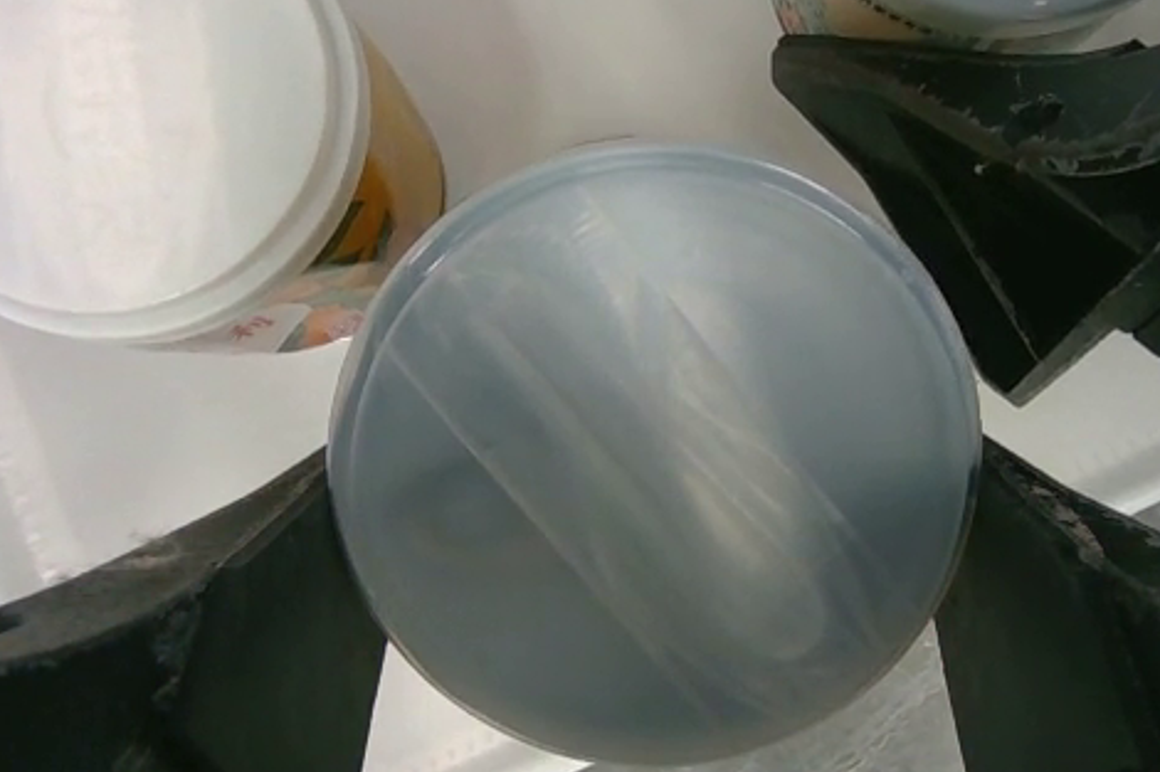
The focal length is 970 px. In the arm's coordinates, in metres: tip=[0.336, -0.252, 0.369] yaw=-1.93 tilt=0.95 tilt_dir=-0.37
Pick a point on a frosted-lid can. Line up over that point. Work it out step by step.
Frosted-lid can: pixel (652, 450)
Going straight down, the gripper lands at: (664, 423)
Error right in the image ~ -0.001 m
Error up in the image ~ 0.000 m
Image right, in the arm's axes = (cos(yaw), sin(yaw)) = (cos(-1.93), sin(-1.93)) = (-0.352, -0.936)
Image up, in the arm's axes = (-sin(yaw), cos(yaw)) = (0.936, -0.352)
Move = error right * image right + error up * image up = -0.001 * (-0.352, -0.936) + 0.000 * (0.936, -0.352) = (0.000, 0.001) m
New position = tip + move = (0.336, -0.252) + (0.000, 0.001) = (0.336, -0.251) m
Length of the move = sqrt(0.000**2 + 0.001**2) = 0.001 m
Lined up to begin with (within 0.02 m)? 0.001 < 0.02, so yes
